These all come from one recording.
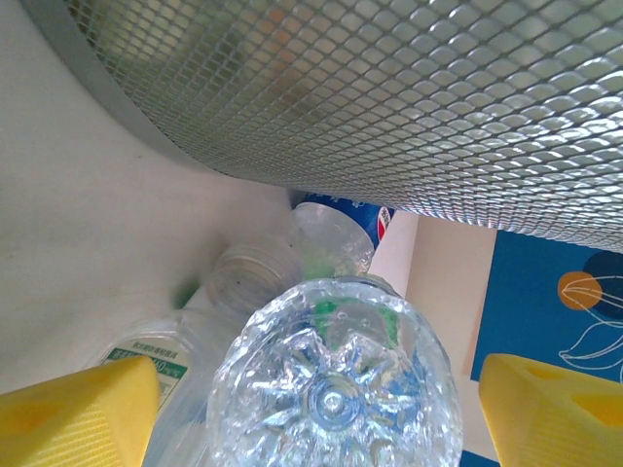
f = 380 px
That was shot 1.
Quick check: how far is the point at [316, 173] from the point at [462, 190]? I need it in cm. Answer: About 4.2 cm
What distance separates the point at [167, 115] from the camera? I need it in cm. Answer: About 11.2 cm
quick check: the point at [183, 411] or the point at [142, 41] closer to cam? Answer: The point at [142, 41]
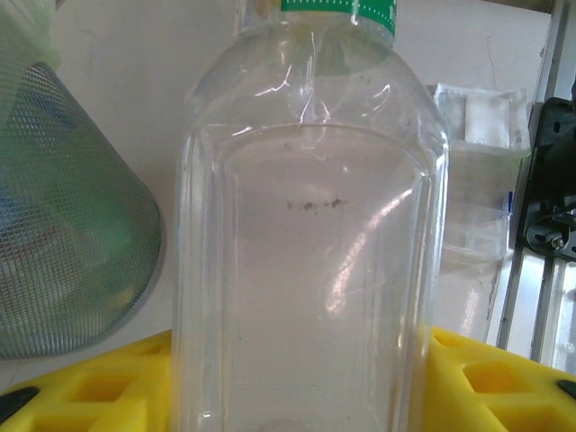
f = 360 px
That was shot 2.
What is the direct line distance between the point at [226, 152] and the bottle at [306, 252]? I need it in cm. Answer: About 2.8 cm
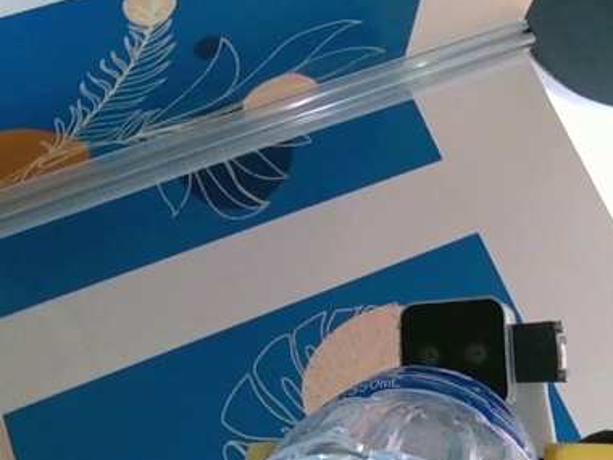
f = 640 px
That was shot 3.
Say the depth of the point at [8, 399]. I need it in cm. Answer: About 72.1 cm
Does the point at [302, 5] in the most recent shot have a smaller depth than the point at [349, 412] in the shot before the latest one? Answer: No
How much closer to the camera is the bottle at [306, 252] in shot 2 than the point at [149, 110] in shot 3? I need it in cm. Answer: 67.3 cm
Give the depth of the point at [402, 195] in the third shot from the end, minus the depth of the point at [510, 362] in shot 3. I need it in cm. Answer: -11.6 cm
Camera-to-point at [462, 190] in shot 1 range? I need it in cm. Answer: About 9.2 cm
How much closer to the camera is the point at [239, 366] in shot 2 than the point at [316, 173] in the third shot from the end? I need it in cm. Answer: 4.0 cm
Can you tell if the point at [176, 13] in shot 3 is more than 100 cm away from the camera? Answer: No
